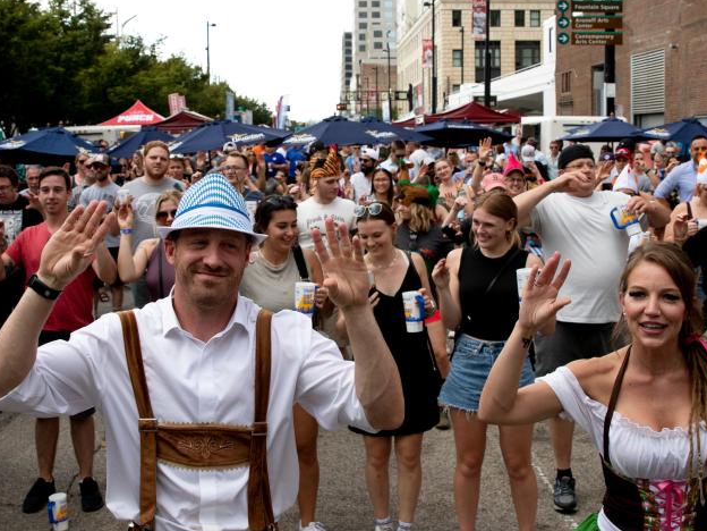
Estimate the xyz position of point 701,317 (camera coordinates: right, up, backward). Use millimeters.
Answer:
(1127, -163, -2821)

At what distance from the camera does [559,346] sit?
5348 millimetres

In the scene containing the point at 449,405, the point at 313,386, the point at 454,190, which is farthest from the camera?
the point at 454,190

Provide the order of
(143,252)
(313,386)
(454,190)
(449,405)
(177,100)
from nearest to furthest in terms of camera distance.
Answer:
(313,386)
(449,405)
(143,252)
(454,190)
(177,100)

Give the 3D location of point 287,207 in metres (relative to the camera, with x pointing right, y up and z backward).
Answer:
(-0.39, 0.34, -5.02)

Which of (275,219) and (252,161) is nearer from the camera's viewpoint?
(275,219)

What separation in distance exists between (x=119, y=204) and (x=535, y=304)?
6.62ft

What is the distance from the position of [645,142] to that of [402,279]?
41.9 feet

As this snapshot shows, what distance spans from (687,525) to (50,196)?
4200mm

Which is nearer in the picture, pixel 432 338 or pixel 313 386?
pixel 313 386

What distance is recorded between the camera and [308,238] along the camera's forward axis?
6591mm

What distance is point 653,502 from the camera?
8.85 ft

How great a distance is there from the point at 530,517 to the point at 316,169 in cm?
362

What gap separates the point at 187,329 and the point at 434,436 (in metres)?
4.59

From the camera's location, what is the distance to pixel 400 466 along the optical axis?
187 inches

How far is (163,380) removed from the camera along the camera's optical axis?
244cm

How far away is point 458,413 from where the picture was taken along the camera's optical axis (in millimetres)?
4586

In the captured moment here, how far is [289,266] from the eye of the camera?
5072mm

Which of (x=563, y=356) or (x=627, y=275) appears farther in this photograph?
(x=563, y=356)

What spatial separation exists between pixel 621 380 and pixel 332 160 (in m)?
5.37

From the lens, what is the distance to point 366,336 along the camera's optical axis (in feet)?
7.62

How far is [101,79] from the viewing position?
117 feet

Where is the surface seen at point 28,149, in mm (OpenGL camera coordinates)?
(-5290, 1900, -13943)
